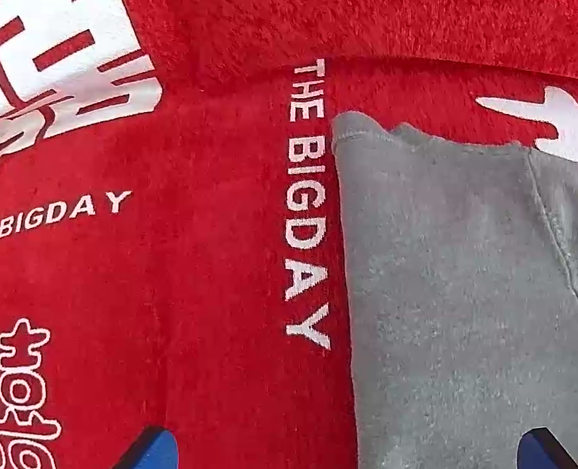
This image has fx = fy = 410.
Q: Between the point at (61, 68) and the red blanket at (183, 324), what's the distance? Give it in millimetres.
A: Around 326 mm.
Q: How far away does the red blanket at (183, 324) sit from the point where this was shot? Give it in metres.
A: Around 0.360 m.
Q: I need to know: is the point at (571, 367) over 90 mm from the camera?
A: Yes.
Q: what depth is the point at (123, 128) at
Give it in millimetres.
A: Around 459 mm.
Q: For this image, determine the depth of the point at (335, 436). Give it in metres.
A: Around 0.278 m.
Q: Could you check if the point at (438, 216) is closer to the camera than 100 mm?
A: No.
